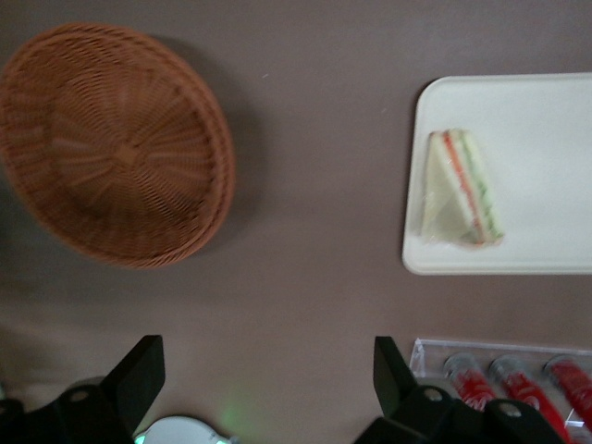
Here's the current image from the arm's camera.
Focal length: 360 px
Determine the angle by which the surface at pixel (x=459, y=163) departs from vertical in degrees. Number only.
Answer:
40
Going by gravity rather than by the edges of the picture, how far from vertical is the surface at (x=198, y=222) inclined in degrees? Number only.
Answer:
27
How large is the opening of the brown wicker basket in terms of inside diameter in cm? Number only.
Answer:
26.9
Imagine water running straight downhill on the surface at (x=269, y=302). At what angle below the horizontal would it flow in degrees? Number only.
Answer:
0
